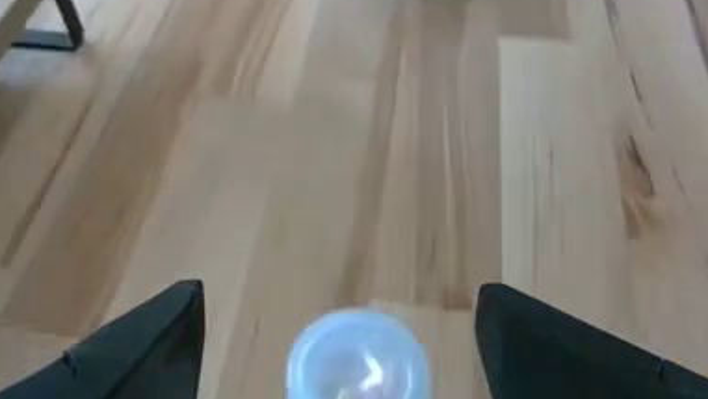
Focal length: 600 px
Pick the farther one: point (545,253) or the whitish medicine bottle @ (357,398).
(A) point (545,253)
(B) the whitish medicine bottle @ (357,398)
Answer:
(A)
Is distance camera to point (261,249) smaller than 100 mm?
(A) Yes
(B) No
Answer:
(B)
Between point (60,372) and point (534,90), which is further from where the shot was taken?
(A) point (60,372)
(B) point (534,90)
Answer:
(B)
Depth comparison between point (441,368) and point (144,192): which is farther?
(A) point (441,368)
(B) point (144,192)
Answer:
(B)
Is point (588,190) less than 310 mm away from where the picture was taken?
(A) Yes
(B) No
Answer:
(A)
